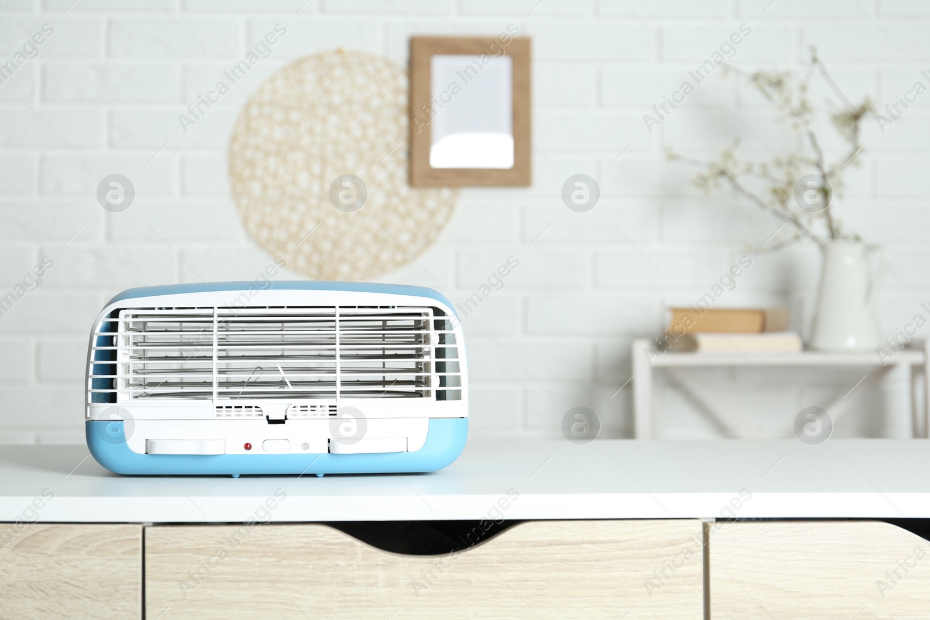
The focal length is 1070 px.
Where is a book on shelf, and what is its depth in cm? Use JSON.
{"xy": [739, 342], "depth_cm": 138.6}
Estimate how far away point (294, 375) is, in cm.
88.8
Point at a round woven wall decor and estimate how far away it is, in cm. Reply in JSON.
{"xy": [333, 169], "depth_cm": 151.8}
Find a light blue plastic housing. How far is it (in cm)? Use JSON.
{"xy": [274, 465], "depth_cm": 87.8}
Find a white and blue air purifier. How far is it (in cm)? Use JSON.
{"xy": [275, 381], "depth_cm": 90.9}
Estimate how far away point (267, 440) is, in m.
0.88
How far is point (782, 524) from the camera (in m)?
0.84
